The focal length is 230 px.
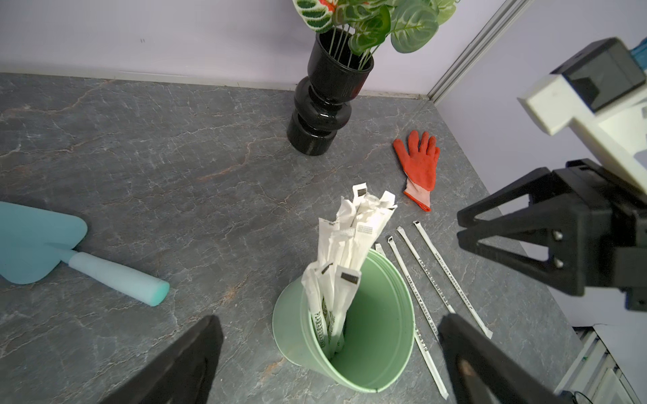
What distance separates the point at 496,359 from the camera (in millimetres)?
68

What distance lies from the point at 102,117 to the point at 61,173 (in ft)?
0.32

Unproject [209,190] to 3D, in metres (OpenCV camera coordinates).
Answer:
(-0.179, -0.013, 0.346)

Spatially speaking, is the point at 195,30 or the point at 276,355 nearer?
the point at 276,355

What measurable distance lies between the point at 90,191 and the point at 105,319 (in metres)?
0.15

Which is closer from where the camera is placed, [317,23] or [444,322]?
[444,322]

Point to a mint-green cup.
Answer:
(378,335)

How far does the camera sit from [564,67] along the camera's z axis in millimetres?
131

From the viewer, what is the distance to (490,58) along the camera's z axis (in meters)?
0.63

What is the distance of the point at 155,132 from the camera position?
35.4 centimetres

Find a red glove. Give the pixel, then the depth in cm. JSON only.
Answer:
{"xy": [420, 167], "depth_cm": 54.4}

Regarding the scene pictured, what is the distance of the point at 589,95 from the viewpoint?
126 mm

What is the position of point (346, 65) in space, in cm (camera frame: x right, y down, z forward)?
(2.9, -17.4, 31.5)

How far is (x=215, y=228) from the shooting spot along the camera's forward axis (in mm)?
326

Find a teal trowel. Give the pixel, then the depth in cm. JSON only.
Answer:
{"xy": [69, 251], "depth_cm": 25.0}

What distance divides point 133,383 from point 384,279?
0.18 meters

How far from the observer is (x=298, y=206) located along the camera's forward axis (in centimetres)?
39.0

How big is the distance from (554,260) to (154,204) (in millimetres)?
416

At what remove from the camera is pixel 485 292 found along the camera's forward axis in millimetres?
465

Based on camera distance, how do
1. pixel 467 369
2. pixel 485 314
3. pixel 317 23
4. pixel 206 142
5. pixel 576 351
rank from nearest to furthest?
pixel 467 369
pixel 317 23
pixel 206 142
pixel 485 314
pixel 576 351
